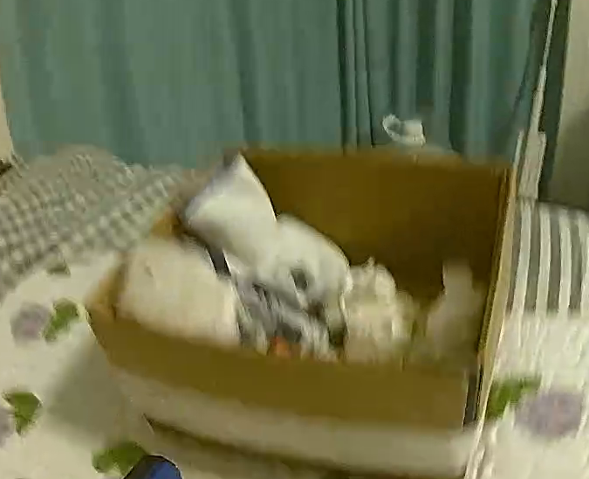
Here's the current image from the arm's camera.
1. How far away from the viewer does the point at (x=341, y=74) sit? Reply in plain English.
Along the camera's viewing axis, the point at (x=341, y=74) is 220.4 cm out.
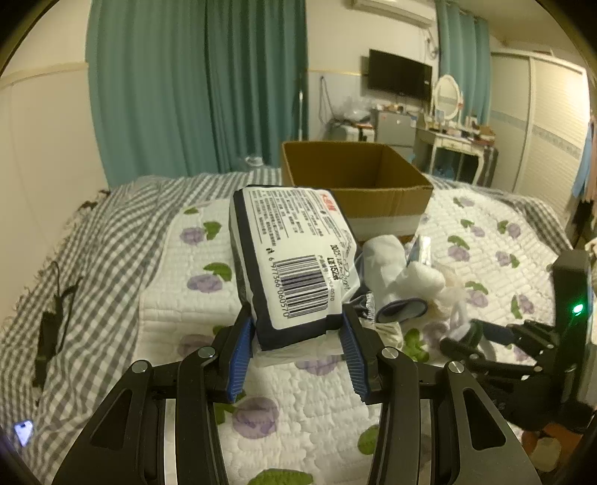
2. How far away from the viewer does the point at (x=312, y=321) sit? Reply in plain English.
Along the camera's viewing axis, the point at (x=312, y=321) is 9.5 cm out.
